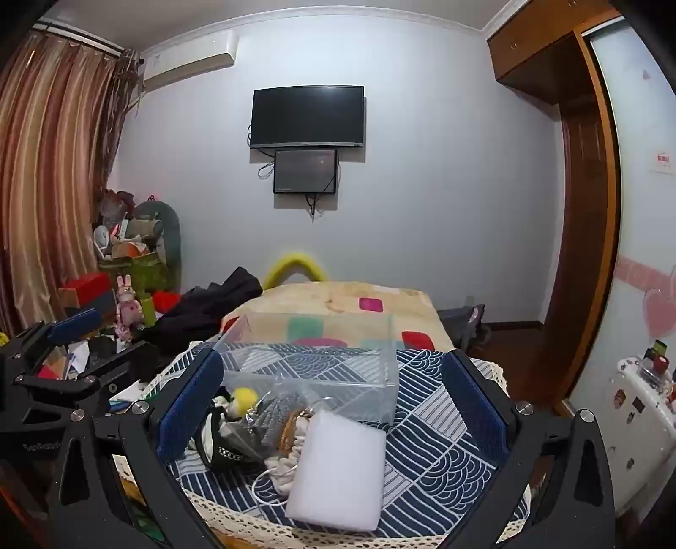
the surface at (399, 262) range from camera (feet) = 5.7
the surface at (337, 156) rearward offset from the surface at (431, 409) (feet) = 4.0
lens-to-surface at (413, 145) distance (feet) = 4.9
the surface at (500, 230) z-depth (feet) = 5.4
